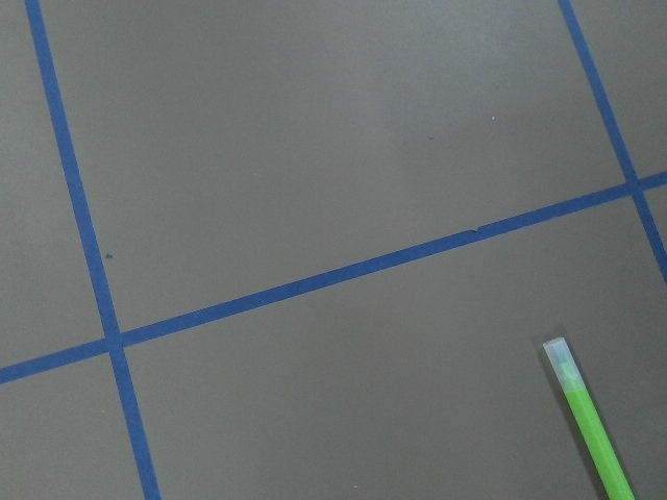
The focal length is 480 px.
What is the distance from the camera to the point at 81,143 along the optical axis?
0.352 m

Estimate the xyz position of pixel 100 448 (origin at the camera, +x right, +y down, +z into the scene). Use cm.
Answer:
(-15.8, 13.3, 32.7)

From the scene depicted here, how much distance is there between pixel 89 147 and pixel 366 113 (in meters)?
0.206

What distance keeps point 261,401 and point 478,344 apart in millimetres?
162

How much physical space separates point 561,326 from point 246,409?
0.238 meters

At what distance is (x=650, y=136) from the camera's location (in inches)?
15.17

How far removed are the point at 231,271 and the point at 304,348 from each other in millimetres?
76

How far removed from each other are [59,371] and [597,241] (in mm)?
403

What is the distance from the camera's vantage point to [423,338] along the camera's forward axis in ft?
1.154

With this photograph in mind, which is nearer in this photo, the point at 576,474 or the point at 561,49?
the point at 576,474

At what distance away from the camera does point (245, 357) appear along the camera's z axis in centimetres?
34.1

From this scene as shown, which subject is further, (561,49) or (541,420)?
(561,49)

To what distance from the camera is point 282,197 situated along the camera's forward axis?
0.358 m

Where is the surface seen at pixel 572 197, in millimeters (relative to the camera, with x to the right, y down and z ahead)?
(185, -42, 374)

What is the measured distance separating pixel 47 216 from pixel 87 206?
0.028m

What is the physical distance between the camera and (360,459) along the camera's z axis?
338 mm

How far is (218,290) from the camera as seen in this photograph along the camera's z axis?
0.346 metres

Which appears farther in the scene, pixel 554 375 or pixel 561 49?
pixel 561 49

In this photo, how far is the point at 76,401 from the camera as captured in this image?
0.330 meters

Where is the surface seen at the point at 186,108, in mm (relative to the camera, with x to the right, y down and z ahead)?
(-110, -107, 361)

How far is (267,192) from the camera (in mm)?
357
